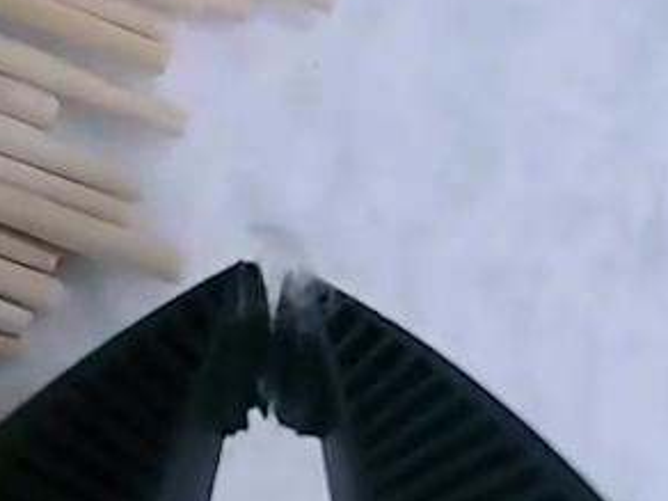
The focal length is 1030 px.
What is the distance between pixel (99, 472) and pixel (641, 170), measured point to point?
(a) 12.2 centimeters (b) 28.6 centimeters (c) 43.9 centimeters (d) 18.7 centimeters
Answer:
a
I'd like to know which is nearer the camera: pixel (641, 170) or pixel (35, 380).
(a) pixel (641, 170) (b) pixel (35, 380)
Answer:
b
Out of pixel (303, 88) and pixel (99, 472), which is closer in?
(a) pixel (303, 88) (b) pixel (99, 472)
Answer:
b
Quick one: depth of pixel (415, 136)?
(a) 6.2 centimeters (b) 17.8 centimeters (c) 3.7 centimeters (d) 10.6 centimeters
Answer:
b
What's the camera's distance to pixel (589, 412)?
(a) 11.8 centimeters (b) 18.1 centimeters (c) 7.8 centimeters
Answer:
b
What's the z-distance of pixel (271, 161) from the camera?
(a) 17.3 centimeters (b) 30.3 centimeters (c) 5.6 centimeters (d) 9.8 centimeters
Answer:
a
